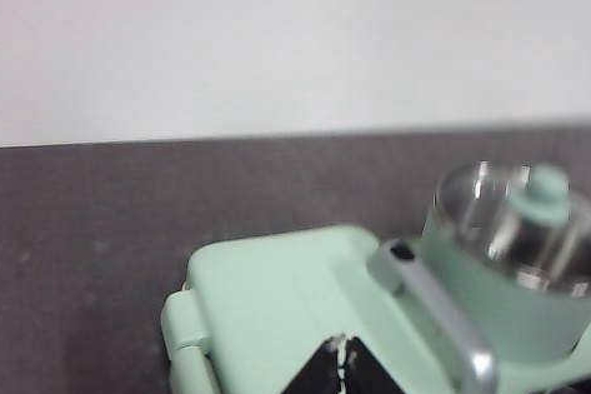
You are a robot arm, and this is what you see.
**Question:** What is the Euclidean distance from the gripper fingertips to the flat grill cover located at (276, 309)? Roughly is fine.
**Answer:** approx 29 cm

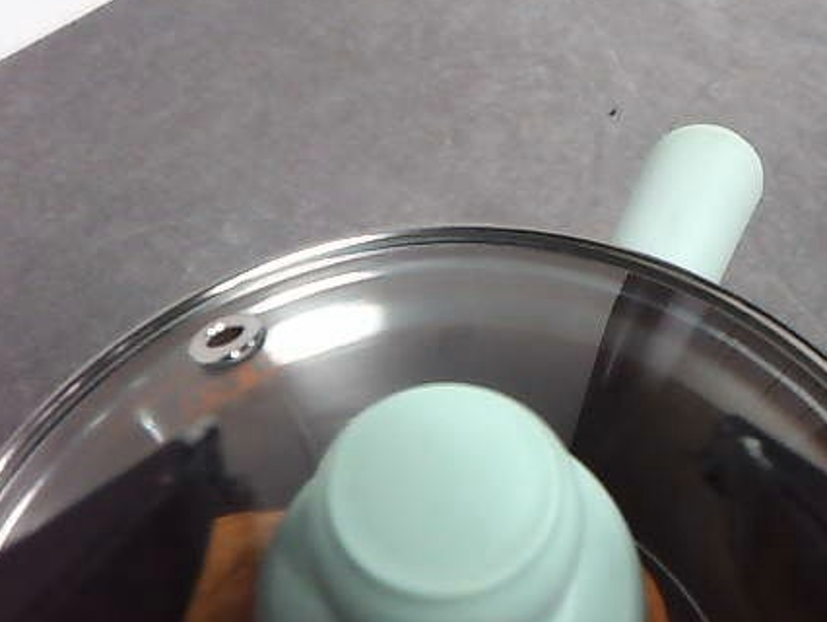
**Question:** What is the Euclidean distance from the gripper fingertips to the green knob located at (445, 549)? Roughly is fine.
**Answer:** approx 3 cm

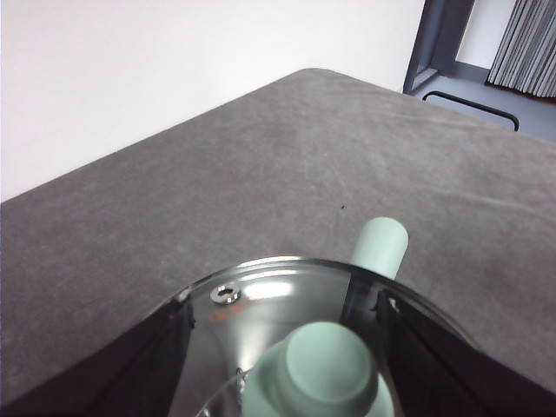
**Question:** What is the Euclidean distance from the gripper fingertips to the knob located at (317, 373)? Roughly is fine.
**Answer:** approx 2 cm

